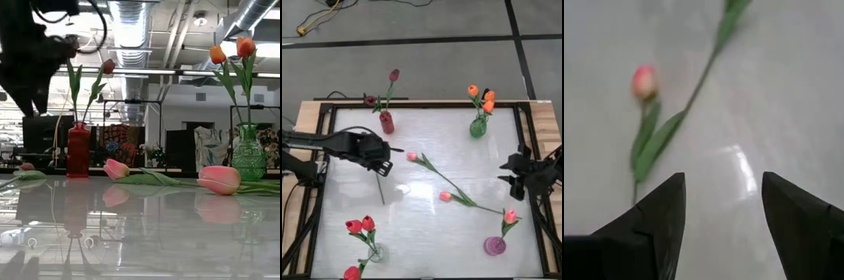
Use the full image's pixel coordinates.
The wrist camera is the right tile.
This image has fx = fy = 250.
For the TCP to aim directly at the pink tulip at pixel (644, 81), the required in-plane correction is 7.8 centimetres to the left and 1.7 centimetres up.
